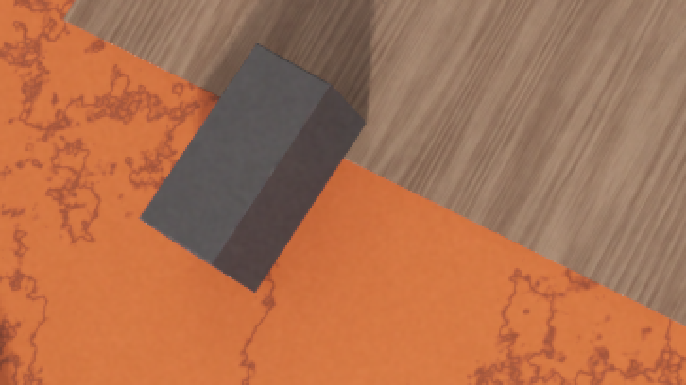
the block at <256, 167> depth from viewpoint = 25.5 inches
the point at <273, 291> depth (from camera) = 26.8 inches
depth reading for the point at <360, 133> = 27.0 inches
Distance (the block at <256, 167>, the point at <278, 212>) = 1.0 inches
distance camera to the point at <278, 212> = 26.1 inches
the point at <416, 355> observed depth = 25.8 inches
